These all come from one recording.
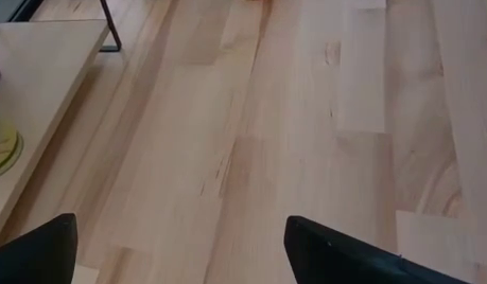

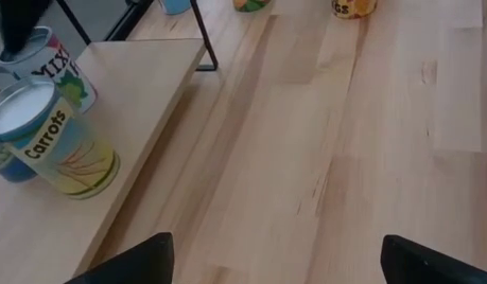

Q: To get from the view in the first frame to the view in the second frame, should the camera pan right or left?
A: Left.
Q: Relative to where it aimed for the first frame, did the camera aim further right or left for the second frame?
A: Left.
